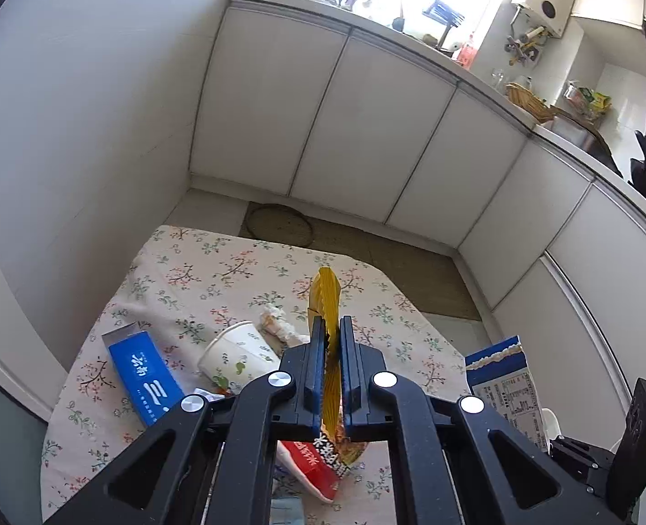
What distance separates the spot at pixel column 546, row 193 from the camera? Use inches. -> Approx. 29.1 inches
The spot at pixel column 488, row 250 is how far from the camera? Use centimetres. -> Approx. 100.8 centimetres
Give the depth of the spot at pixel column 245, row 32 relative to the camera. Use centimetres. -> Approx. 61.2 centimetres
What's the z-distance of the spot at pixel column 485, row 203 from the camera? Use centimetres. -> Approx. 104.5 centimetres
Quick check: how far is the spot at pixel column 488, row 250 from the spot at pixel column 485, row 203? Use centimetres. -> Approx. 20.9 centimetres
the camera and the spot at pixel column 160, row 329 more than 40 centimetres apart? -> No
